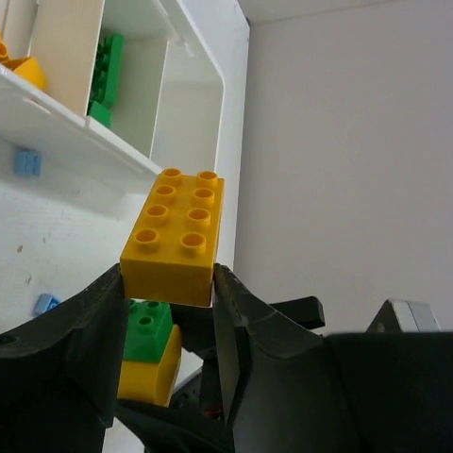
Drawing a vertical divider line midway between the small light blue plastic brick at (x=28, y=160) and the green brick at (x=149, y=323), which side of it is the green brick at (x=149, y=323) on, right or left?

Right

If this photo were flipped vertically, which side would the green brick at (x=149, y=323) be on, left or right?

Left

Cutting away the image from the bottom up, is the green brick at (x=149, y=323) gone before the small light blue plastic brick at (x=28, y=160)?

Yes

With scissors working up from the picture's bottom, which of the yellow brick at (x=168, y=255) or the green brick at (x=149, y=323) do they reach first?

The green brick

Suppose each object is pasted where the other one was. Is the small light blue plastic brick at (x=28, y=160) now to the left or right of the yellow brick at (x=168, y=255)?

Right

